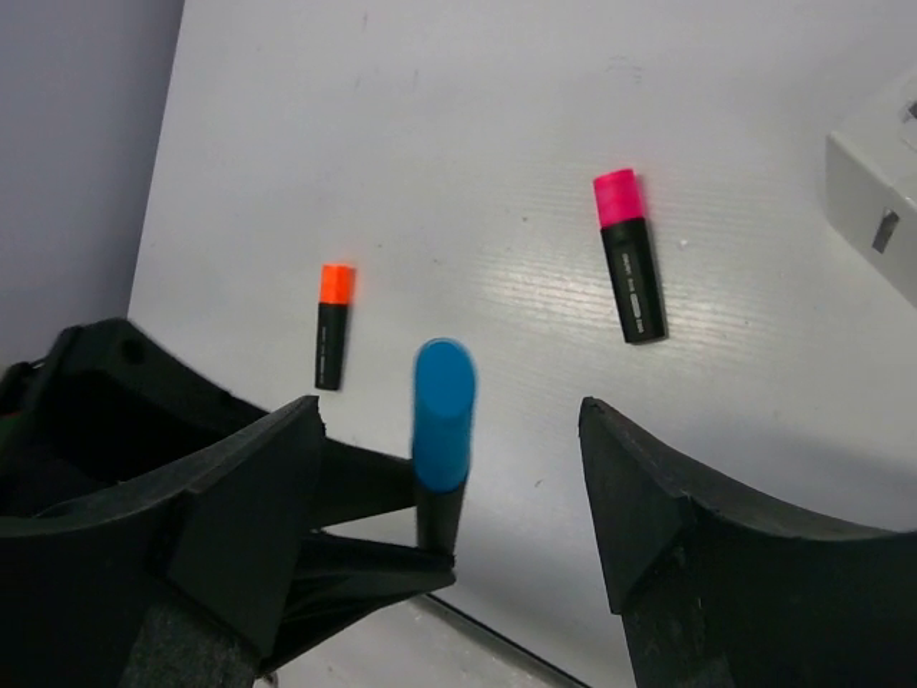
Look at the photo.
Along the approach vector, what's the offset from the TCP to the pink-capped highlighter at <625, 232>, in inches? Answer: 7.3 in
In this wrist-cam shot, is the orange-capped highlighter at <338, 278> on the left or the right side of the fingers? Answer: Left
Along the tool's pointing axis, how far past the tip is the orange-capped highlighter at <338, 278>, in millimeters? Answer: 257 mm
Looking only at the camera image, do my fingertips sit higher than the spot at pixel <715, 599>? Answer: Yes
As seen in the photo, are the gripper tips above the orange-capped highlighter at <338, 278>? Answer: No
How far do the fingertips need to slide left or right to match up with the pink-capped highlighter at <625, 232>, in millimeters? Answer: 97 mm to the right
